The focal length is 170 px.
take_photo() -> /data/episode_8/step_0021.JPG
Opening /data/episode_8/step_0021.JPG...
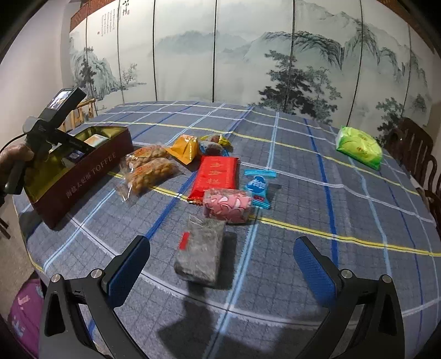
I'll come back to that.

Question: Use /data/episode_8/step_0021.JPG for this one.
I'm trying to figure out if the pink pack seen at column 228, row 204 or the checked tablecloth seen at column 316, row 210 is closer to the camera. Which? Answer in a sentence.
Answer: Checking the pink pack seen at column 228, row 204 against the checked tablecloth seen at column 316, row 210, the one with less depth is the pink pack.

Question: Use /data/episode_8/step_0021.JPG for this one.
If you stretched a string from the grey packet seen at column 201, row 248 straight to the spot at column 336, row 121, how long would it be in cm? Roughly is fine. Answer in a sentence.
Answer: The actual distance between the grey packet seen at column 201, row 248 and the spot at column 336, row 121 is close to 123 cm.

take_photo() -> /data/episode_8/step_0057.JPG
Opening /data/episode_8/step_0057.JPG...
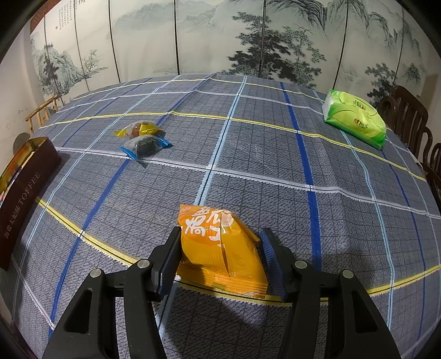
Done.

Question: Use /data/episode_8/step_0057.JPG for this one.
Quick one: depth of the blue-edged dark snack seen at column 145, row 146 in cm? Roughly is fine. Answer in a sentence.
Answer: The blue-edged dark snack seen at column 145, row 146 appears at a camera distance of 18 cm.

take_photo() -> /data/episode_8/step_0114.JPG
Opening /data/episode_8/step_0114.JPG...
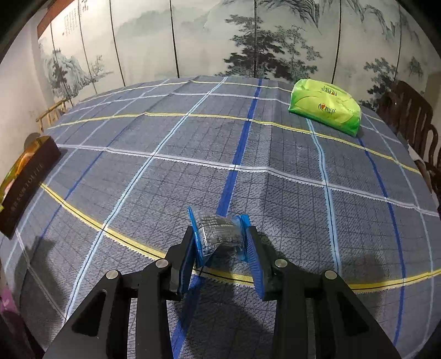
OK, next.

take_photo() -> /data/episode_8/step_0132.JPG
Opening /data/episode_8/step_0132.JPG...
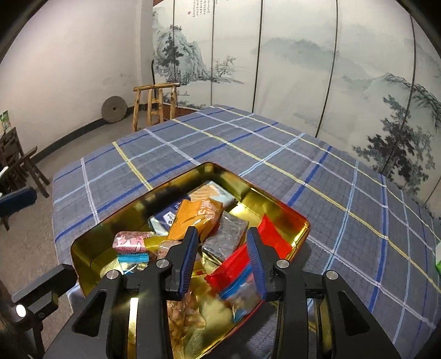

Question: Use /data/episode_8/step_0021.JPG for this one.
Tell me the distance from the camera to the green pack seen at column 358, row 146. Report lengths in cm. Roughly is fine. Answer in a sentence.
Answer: The z-distance from the camera to the green pack seen at column 358, row 146 is 31 cm.

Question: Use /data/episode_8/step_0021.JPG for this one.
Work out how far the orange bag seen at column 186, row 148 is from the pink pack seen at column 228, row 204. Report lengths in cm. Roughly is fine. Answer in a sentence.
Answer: The real-world distance between the orange bag seen at column 186, row 148 and the pink pack seen at column 228, row 204 is approximately 14 cm.

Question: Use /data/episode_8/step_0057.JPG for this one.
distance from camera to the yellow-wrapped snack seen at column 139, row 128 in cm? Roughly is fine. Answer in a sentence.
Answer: The picture puts the yellow-wrapped snack seen at column 139, row 128 at a depth of 19 cm.

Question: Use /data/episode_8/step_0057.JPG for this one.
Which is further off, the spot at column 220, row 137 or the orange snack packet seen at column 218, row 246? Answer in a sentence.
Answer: Between the spot at column 220, row 137 and the orange snack packet seen at column 218, row 246, the greater distance from the camera belongs to the spot at column 220, row 137.

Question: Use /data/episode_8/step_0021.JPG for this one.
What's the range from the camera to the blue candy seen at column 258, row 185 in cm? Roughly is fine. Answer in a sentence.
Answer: Relative to the camera, the blue candy seen at column 258, row 185 sits at a depth of 21 cm.

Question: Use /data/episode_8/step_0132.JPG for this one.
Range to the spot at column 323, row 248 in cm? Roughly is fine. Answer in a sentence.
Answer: The z-distance from the camera to the spot at column 323, row 248 is 20 cm.

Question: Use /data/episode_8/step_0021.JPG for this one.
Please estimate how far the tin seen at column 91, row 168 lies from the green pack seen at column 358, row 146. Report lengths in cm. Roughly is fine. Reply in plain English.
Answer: Straight-line distance, the tin seen at column 91, row 168 to the green pack seen at column 358, row 146: 56 cm.

